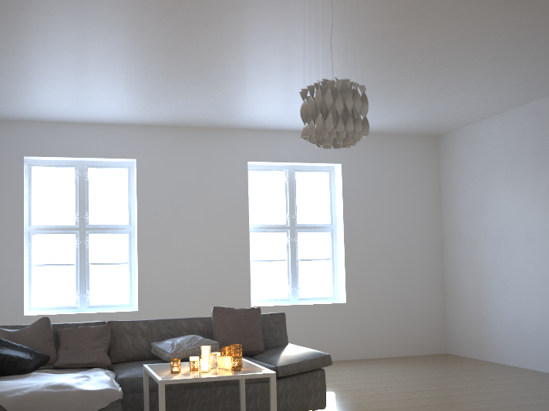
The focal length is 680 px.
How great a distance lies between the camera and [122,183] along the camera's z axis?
7889 millimetres

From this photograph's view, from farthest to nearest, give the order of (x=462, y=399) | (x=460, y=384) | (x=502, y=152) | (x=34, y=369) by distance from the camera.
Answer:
1. (x=502, y=152)
2. (x=460, y=384)
3. (x=462, y=399)
4. (x=34, y=369)

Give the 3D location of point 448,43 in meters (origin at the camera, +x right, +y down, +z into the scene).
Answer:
(1.32, -1.23, 5.28)

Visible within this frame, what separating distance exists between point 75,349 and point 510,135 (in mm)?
5138

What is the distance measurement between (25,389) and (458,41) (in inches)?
153

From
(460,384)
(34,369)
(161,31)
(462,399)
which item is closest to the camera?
(34,369)

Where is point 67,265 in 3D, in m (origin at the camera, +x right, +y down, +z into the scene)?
(-2.32, 0.67, 7.59)

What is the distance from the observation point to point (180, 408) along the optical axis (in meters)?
4.53

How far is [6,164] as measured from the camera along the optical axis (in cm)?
728

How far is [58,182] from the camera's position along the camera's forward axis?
302 inches

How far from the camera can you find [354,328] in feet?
27.3

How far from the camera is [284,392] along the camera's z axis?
4.76 m

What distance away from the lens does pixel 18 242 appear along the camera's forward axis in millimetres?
7229

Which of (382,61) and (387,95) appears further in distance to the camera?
(387,95)

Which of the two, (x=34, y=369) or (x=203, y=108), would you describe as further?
(x=203, y=108)

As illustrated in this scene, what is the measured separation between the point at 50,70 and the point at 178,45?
1230mm

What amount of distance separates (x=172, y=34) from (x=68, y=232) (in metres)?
3.51

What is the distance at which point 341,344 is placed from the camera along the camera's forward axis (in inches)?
325

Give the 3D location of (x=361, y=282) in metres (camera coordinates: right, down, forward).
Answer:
(1.06, 0.94, 8.40)

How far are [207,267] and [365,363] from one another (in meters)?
2.14

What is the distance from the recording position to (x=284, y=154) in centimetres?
827

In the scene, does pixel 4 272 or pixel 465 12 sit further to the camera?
pixel 4 272

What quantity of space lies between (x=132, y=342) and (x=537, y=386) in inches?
142
